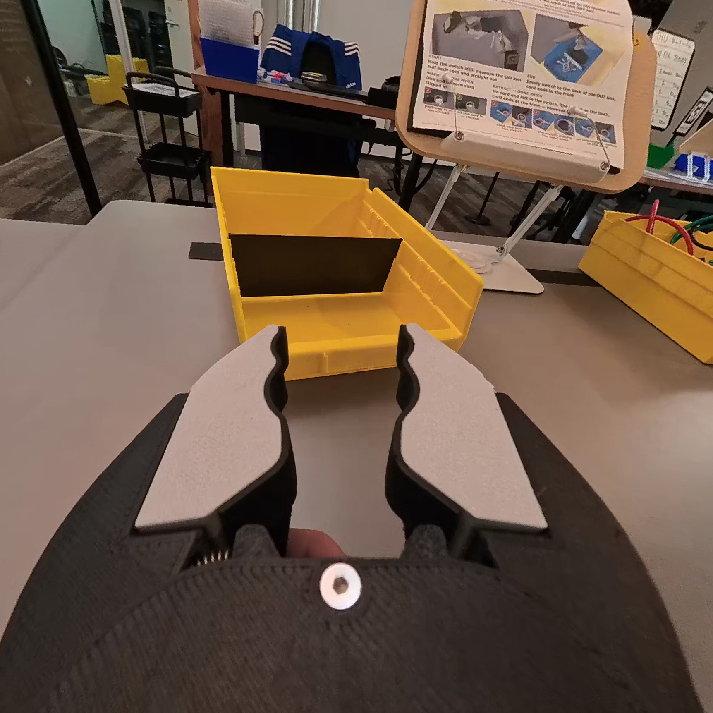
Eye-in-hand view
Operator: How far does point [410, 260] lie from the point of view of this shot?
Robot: Maybe 15.1 inches.
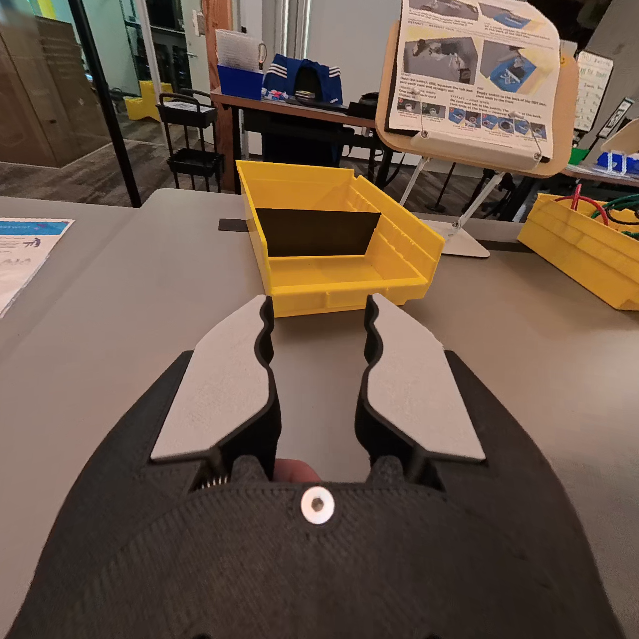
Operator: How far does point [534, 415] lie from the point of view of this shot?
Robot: Maybe 10.7 inches.
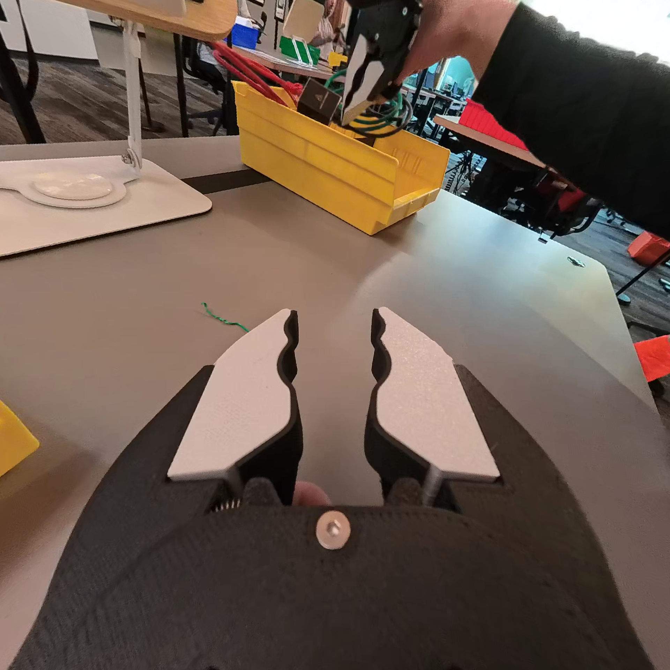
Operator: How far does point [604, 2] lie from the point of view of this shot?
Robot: Maybe 162.8 inches.
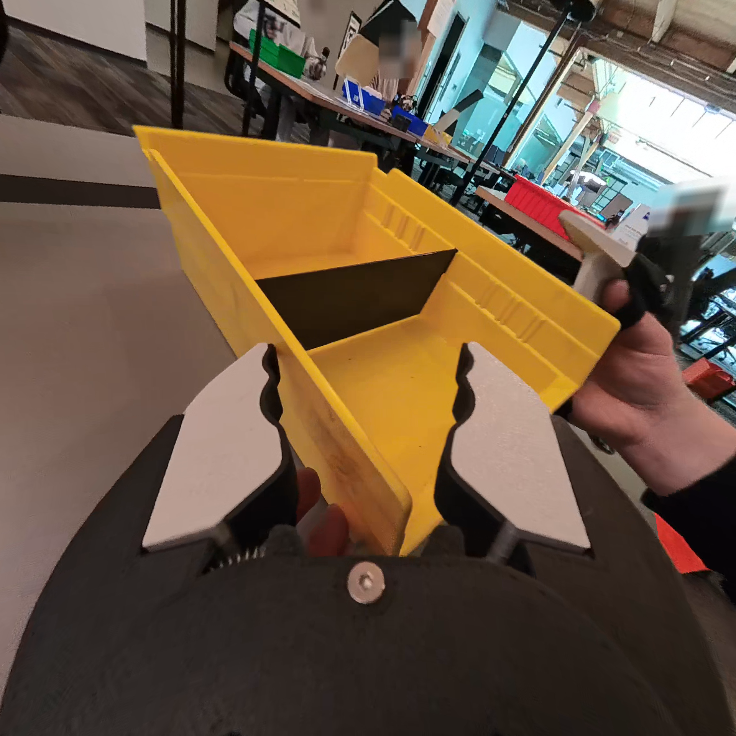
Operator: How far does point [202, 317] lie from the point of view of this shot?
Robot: Maybe 9.6 inches.
